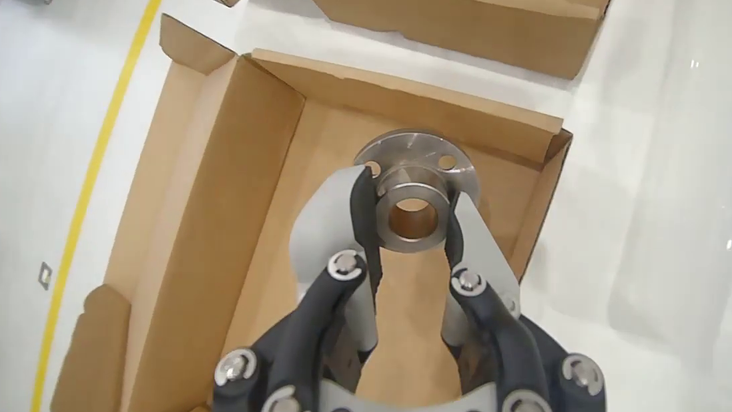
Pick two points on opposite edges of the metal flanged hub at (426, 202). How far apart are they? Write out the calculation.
Physical size ≈ 4.8 cm
Edges: (403, 130), (439, 243)
Apparent size = √((439 - 403)² + (243 - 130)²) = 119 px
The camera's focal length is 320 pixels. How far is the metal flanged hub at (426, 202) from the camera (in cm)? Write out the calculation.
Distance from the camera = focal length · physical size / apparent size = 320 · 4.8 / 119 = 12.9 cm
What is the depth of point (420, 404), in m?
0.222
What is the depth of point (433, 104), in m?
0.176
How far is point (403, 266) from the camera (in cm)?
23.4
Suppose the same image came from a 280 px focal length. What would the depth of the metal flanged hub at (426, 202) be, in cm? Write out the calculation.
Distance from the camera = focal length · physical size / apparent size = 280 · 4.8 / 119 = 11.3 cm
